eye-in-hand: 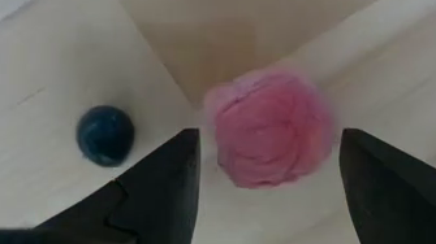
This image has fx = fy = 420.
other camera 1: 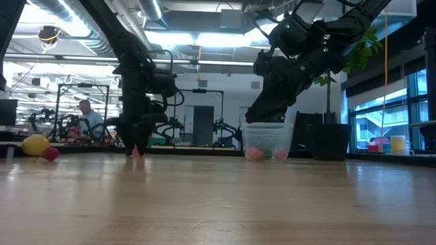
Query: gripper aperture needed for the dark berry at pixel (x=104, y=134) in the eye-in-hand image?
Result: Approx. 0.016 metres.
